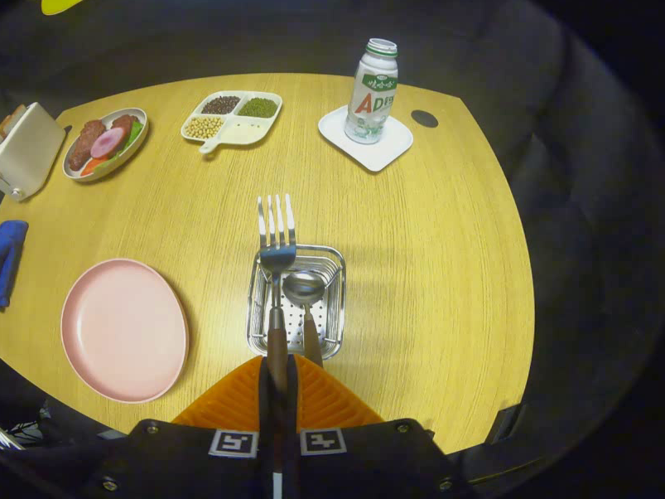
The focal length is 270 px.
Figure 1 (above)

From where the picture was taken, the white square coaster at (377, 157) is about 0.38 meters away.
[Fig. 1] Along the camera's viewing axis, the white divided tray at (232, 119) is 0.38 meters out.
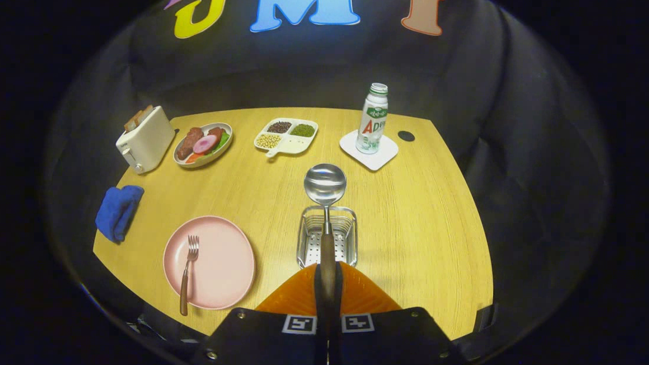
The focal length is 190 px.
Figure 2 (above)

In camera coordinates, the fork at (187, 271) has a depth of 0.25 meters.
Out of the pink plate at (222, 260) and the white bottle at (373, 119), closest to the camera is the pink plate.
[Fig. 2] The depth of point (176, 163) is 0.45 meters.
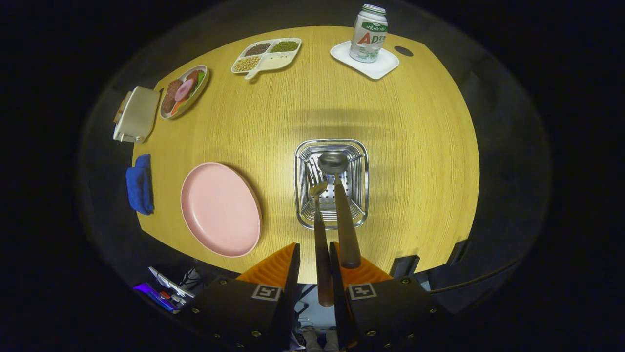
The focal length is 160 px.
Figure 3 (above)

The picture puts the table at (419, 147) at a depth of 0.24 meters.
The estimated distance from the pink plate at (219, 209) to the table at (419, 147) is 0.41 meters.
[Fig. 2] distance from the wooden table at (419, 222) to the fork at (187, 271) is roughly 0.48 meters
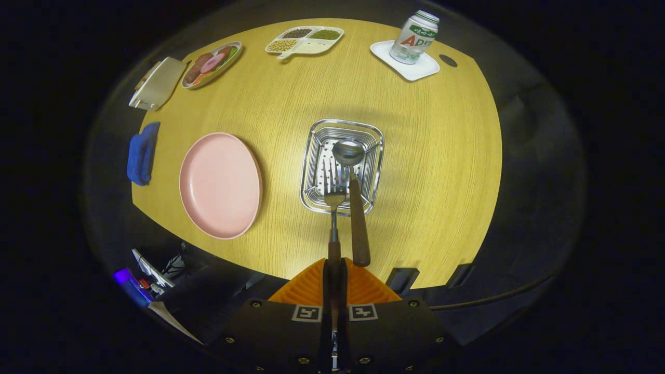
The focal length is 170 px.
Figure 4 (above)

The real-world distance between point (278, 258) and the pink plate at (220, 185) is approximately 0.19 meters.
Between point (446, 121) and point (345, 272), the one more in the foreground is point (345, 272).
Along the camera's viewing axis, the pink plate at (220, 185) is 0.26 meters out.
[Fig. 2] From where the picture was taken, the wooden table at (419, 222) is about 0.34 meters away.
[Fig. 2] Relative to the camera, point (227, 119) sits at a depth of 0.61 meters.
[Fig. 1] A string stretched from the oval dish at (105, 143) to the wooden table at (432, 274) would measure 0.59 meters.
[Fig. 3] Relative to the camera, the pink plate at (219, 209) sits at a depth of 0.27 meters.
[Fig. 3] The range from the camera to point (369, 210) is 0.24 meters.
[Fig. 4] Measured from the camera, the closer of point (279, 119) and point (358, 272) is point (358, 272).
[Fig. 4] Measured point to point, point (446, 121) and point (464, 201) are 0.18 meters apart.
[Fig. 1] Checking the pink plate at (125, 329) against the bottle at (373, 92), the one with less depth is the pink plate.
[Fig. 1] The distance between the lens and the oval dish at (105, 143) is 0.32 meters.
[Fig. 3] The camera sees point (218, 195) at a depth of 0.27 meters.
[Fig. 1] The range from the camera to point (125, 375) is 0.22 meters.
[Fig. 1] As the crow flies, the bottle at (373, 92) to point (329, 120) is 0.13 meters.
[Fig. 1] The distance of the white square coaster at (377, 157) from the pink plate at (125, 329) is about 0.45 meters.
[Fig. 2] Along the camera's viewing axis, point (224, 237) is 0.31 meters out.
